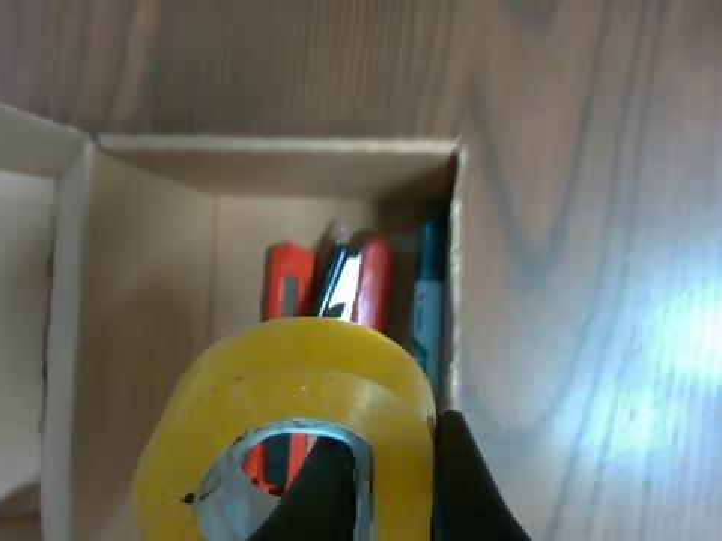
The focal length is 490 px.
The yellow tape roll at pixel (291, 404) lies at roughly 7.7cm from the camera.
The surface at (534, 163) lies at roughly 25.5cm from the camera.
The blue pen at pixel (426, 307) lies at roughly 24.6cm from the camera.
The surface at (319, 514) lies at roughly 6.0cm from the camera.
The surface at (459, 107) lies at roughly 26.3cm from the camera.
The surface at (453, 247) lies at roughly 21.8cm from the camera.
